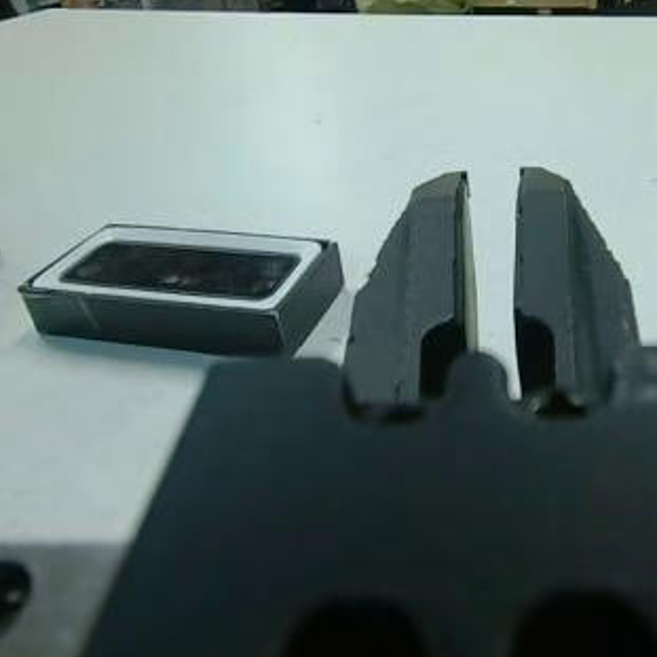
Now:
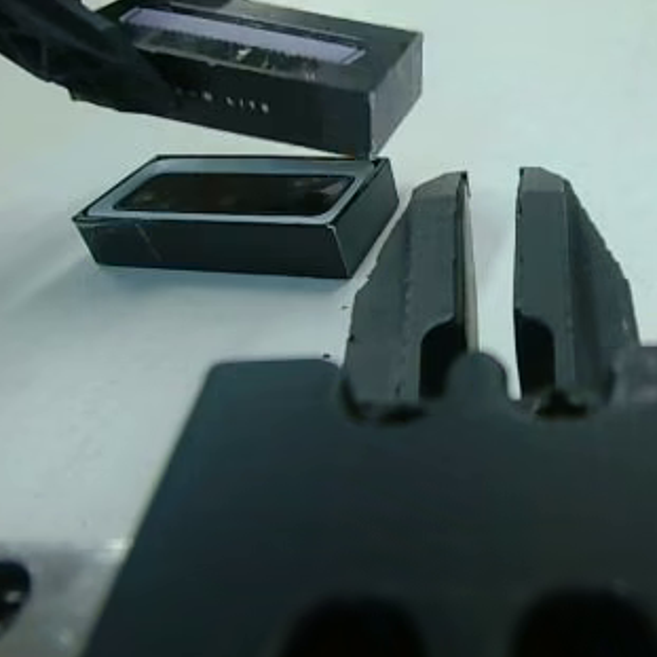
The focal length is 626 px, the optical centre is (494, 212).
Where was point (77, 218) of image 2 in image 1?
[22, 288]
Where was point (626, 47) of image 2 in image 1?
[573, 137]
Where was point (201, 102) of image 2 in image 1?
moved
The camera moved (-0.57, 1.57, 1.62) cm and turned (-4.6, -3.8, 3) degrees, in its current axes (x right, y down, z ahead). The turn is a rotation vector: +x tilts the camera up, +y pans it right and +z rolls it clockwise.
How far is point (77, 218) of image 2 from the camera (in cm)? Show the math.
In image 1: (22, 288)
Lens distortion: small
With the camera's turn undone = (22, 288) rotated by (4.6, 3.8, -3) degrees = (90, 257)
Parallax in y = 257 - 218 = 39 px
Pixels from centre = 257 - 212 = 45 px
Depth = (focal length * move down - pixels from centre * move ahead) / parallax = (626 * 1.57 - 45 * 1.62) / 39 = (982.82 - 72.9) / 39 = 909.92 / 39 = 23.3 cm
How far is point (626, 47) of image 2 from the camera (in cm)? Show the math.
In image 1: (573, 137)
Lens distortion: small
With the camera's turn undone = (573, 137) rotated by (4.6, 3.8, -3) degrees = (611, 79)
Parallax in y = 79 - 47 = 32 px
Pixels from centre = 79 - 212 = -133 px
Depth = (focal length * move down - pixels from centre * move ahead) / parallax = (626 * 1.57 - (-133) * 1.62) / 32 = (982.82 - (-215.46)) / 32 = 1198.28 / 32 = 37.4 cm
